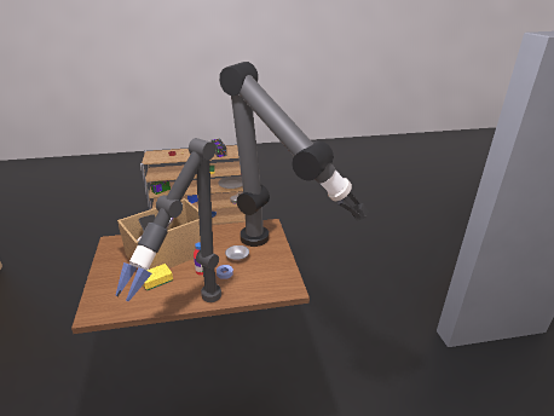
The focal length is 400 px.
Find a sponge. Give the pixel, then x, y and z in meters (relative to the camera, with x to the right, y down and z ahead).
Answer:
(159, 277), at (-0.444, 0.260, 1.483)

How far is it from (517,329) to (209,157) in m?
2.084

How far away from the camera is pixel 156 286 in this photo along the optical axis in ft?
4.894

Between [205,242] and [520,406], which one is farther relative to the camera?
[520,406]

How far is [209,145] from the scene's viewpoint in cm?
117.4

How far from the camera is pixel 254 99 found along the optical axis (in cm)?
138.3

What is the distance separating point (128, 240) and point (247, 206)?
18.99 inches

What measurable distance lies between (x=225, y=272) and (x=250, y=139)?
0.518 meters

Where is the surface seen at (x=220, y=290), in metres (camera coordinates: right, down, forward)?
(-0.205, 0.298, 1.433)

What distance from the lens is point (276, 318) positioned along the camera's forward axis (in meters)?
2.451

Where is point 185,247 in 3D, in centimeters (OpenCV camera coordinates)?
(-37.0, 15.8, 160.2)

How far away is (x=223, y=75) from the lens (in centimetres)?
142.5

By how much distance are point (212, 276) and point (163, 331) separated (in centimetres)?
117.7

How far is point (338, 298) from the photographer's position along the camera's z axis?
2615 millimetres

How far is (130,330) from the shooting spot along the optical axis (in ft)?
7.726

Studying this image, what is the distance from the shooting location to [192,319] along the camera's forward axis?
7.994ft
